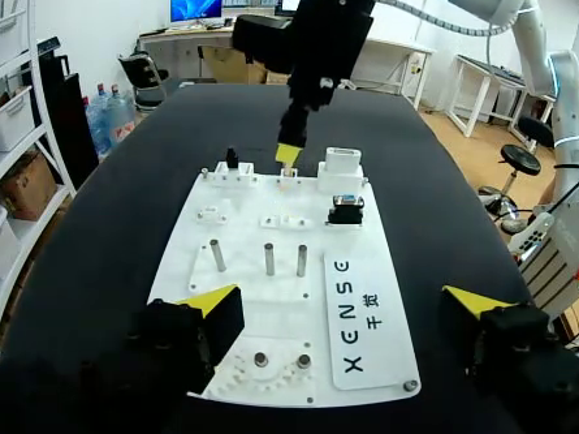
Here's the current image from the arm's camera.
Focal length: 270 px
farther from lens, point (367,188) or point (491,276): point (367,188)
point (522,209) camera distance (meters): 1.477
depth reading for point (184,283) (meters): 0.262
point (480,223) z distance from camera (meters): 0.339
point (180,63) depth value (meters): 2.745
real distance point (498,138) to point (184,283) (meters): 3.489
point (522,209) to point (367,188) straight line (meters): 1.910
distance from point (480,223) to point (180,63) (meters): 3.437
